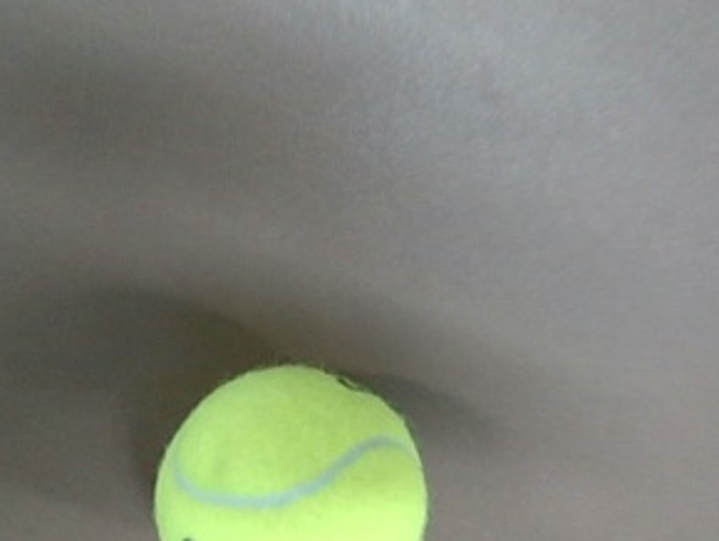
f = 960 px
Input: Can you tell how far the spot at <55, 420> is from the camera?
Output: 26.7 centimetres
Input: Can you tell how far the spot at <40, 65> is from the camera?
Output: 24.6 centimetres
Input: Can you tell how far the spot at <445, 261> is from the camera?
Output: 26.4 centimetres
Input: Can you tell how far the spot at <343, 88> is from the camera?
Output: 25.2 centimetres
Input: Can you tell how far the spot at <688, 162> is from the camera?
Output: 26.2 centimetres
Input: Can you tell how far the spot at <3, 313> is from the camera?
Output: 26.0 centimetres
